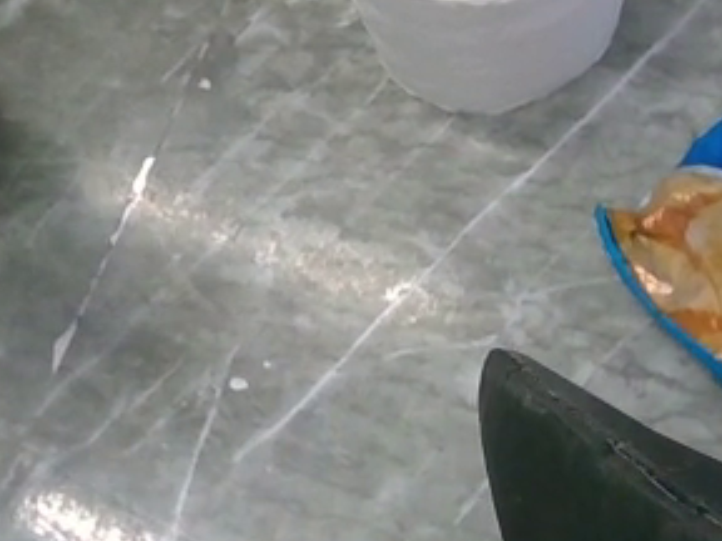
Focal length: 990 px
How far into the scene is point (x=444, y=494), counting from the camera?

Roughly 39.7 cm from the viewpoint.

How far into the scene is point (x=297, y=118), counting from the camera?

Roughly 44.6 cm from the viewpoint.

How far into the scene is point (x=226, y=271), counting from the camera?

Roughly 43.5 cm from the viewpoint.

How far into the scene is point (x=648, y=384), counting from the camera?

Roughly 39.2 cm from the viewpoint.

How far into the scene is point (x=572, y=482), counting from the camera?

Roughly 11.4 cm from the viewpoint.

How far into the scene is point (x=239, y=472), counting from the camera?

Roughly 41.4 cm from the viewpoint.

